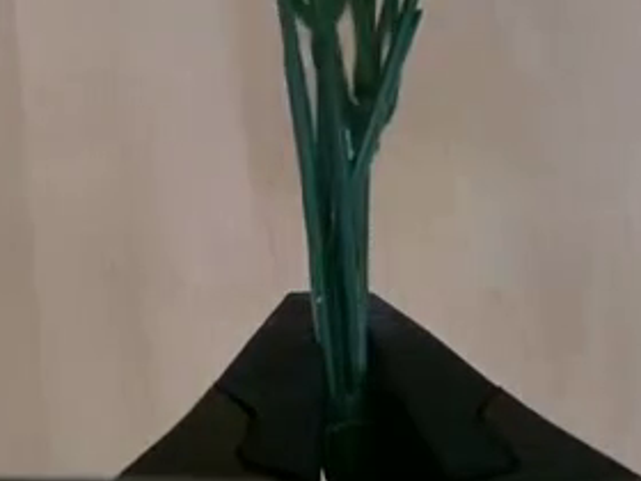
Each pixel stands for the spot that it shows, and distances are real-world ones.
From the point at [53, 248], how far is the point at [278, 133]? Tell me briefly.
Somewhere around 0.102 m.
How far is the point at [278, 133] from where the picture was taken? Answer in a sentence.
That's 0.276 m.
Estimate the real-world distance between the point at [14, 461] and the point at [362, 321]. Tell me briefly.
0.242 m
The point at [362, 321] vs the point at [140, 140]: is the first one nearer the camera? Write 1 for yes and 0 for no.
1
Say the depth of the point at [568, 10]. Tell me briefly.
0.260 m from the camera.
